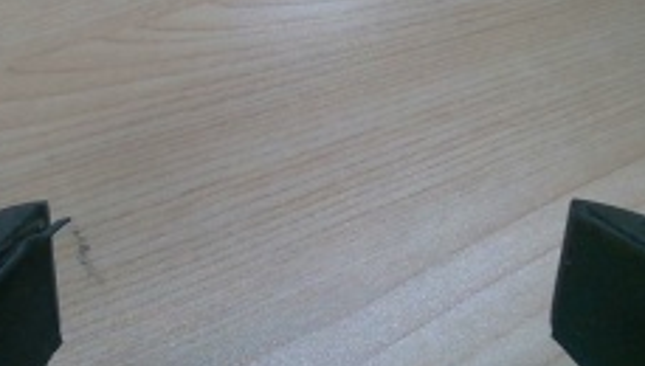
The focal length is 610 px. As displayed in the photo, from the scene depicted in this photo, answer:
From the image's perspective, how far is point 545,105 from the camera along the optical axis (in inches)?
7.09

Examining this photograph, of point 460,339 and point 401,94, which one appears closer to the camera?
point 460,339

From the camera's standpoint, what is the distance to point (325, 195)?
154 millimetres

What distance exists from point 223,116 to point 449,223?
0.064 meters

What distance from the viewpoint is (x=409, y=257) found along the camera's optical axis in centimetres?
14.8

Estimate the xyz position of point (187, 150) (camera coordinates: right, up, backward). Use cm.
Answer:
(-3.5, 0.8, -15.6)

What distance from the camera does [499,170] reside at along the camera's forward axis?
16.6cm

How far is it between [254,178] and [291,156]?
0.012 metres

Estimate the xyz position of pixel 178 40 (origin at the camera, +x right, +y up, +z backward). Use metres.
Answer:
(-0.042, 0.042, -0.177)

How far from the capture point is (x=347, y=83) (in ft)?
0.576

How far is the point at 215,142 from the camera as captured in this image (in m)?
0.159

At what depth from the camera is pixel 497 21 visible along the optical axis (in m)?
0.197

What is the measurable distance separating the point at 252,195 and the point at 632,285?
0.088 metres

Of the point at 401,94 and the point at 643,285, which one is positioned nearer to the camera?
the point at 643,285

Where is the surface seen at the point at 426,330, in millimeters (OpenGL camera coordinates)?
(22, -33, -138)

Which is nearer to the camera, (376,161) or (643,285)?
(643,285)

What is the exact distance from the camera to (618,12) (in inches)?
8.10

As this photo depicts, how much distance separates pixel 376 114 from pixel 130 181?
68 millimetres

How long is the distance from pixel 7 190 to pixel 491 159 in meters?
0.124

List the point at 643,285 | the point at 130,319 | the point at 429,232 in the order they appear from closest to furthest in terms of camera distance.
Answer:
the point at 643,285
the point at 130,319
the point at 429,232

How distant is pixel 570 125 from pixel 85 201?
131mm

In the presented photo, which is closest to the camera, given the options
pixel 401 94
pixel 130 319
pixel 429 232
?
pixel 130 319

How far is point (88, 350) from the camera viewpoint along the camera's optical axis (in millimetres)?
125
